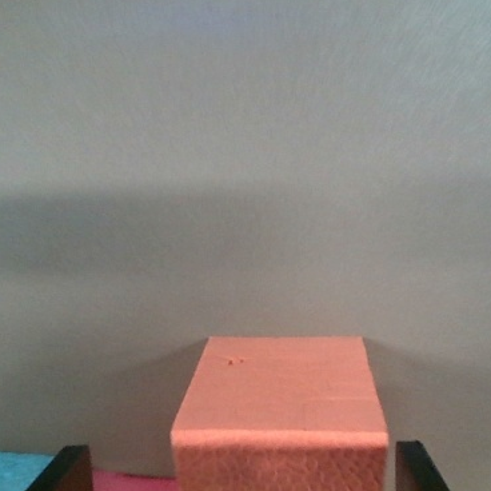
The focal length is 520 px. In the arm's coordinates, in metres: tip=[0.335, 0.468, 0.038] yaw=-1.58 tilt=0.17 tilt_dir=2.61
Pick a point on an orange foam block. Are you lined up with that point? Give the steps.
Orange foam block: pixel (280, 439)
Where the gripper would land: (245, 448)
Offset right in the picture ≈ 0.013 m
Offset up in the picture ≈ 0.018 m
Picture right, in the arm's axes = (cos(yaw), sin(yaw)) = (cos(-1.58), sin(-1.58)) = (-0.009, -1.000)
Picture up, in the arm's axes = (-sin(yaw), cos(yaw)) = (1.000, -0.009)
Move = offset right × picture right + offset up × picture up = 0.013 × (-0.009, -1.000) + 0.018 × (1.000, -0.009) = (0.018, -0.013) m
New position = tip + move = (0.335, 0.468) + (0.018, -0.013) = (0.353, 0.455) m
Length of the move = √(0.018² + (-0.013)²) = 0.022 m
Lined up (within 0.02 m)? 0.022 ≥ 0.02, so no
